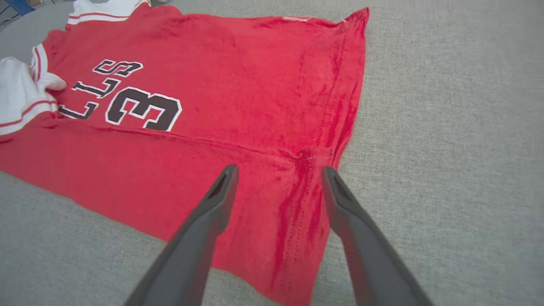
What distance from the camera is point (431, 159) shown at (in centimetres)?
14.7

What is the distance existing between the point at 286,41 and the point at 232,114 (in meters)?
0.098

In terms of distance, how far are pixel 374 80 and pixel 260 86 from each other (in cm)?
10.0

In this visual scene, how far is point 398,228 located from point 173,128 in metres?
0.190

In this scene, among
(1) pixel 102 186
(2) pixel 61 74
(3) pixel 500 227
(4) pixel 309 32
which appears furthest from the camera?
(2) pixel 61 74

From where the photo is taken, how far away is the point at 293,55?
200 mm

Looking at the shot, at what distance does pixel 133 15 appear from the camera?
27.5 centimetres

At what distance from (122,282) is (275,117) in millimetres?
172

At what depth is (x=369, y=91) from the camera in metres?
0.177

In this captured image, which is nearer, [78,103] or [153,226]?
[153,226]

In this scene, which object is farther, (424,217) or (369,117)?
(369,117)

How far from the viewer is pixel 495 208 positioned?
0.129 metres

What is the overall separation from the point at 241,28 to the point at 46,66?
0.271m

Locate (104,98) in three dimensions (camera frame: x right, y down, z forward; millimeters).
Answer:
(-176, -58, 217)

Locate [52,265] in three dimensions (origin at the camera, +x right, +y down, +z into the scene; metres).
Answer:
(-0.184, 0.096, 0.166)

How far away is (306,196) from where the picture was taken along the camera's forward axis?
0.142 meters

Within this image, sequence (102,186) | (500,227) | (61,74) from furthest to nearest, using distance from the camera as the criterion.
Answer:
1. (61,74)
2. (102,186)
3. (500,227)

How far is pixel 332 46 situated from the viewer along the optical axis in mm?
193

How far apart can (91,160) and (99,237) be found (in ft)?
0.229

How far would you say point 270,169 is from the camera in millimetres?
156

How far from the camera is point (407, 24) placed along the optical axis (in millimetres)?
210

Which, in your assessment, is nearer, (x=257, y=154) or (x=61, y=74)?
(x=257, y=154)

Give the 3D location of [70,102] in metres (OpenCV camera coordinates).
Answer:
(-0.223, -0.056, 0.225)
